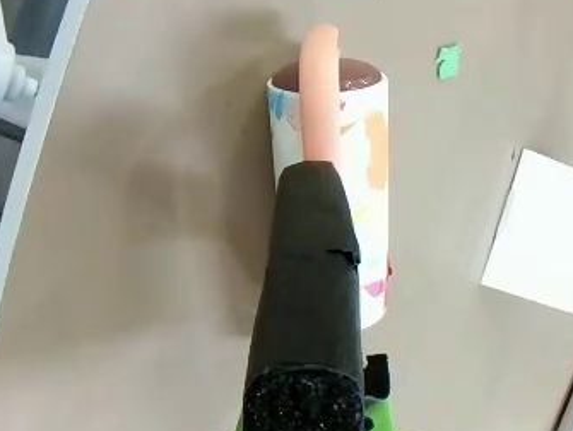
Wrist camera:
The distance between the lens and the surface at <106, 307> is 0.21 m.
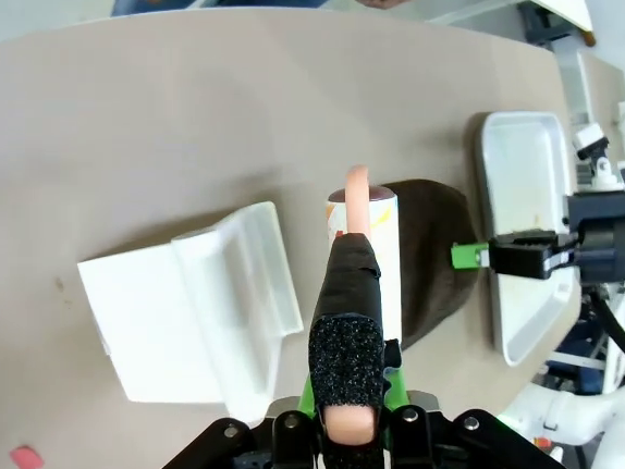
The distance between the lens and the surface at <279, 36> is 0.30 m.
